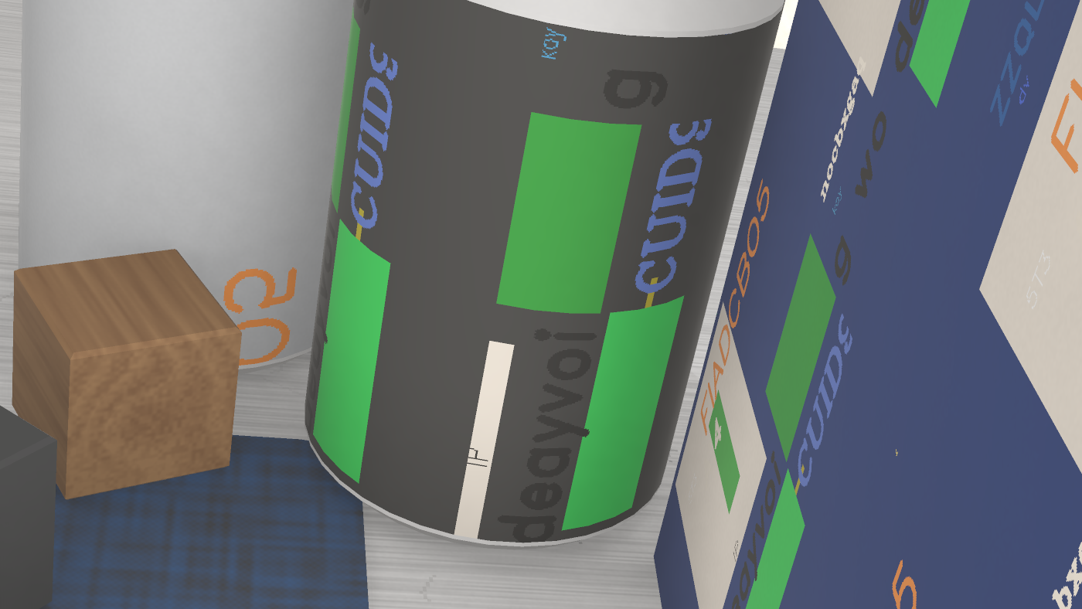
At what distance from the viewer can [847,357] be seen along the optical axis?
8.35 inches

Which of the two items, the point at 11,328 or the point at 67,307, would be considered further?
the point at 11,328

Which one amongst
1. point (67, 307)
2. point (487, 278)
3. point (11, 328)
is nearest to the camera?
point (487, 278)

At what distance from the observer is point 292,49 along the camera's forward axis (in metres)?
0.31

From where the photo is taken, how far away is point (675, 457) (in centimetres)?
34.7

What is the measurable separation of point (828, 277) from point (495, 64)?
2.60 inches

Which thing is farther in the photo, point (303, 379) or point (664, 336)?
point (303, 379)

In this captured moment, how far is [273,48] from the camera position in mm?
306

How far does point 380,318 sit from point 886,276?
0.11m

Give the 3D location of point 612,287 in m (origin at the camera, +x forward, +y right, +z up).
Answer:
(0.278, 0.012, 0.003)

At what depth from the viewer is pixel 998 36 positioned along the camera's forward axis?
175 mm

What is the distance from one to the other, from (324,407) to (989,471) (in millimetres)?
170

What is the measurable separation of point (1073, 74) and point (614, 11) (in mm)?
108

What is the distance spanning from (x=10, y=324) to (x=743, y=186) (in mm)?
217

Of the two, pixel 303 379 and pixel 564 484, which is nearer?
pixel 564 484

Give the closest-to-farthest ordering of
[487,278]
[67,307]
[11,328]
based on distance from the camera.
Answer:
[487,278]
[67,307]
[11,328]

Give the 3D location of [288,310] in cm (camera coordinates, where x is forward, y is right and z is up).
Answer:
(34.0, -5.2, -0.1)

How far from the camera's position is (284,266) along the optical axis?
333mm

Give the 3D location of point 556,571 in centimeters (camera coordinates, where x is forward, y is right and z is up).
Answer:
(30.7, 0.3, -5.0)

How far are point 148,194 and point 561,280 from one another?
0.300 ft

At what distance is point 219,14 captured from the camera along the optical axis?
0.30 m

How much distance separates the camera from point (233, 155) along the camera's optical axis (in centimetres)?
31.4

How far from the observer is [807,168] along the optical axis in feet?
0.80
